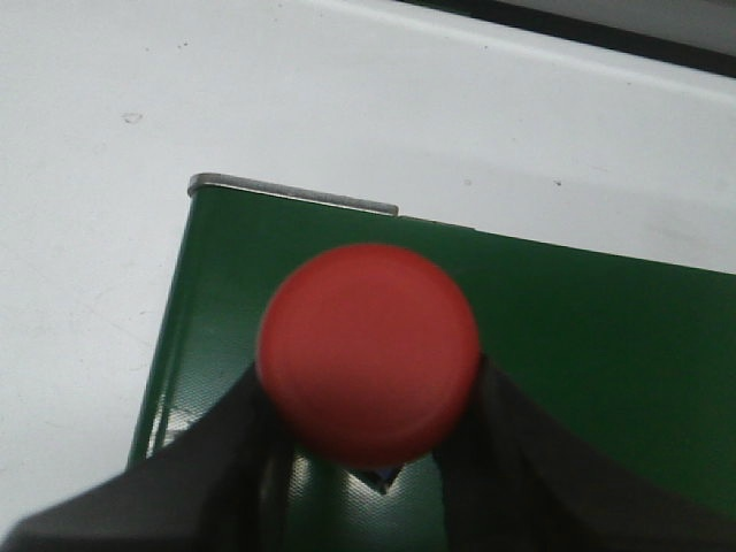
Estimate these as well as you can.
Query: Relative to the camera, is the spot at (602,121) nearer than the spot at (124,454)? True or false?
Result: false
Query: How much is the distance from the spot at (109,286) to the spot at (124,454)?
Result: 7.5 centimetres
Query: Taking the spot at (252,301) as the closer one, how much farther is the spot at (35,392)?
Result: 4.0 centimetres
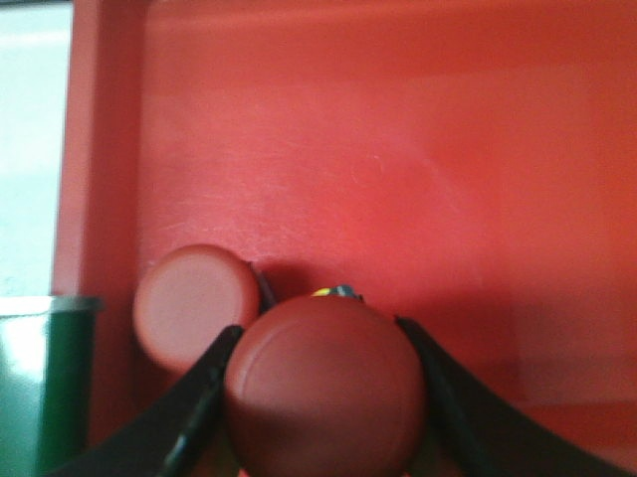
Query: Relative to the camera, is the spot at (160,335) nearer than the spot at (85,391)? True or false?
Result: true
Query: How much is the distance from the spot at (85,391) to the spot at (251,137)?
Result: 13.4 centimetres
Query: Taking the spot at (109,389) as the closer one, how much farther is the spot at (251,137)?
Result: 4.7 centimetres
